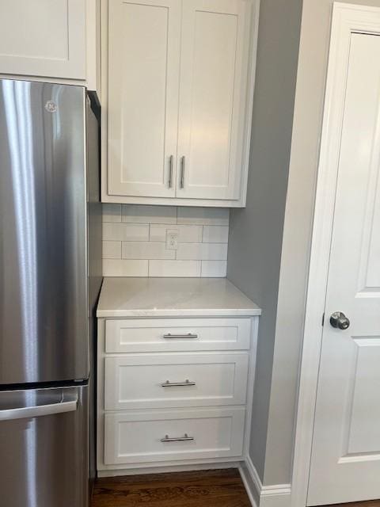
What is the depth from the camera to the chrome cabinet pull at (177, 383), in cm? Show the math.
Edge pixels: (161, 384), (195, 382)
Physical size across the view ≈ 15.8 cm
Apparent size = sqrt((195 - 161)^2 + (384 - 382)^2) = 34 px
Focal length ≈ 380 px
Depth = focal length * physical size / apparent size = 380 * 15.8 / 34 = 176.6 cm
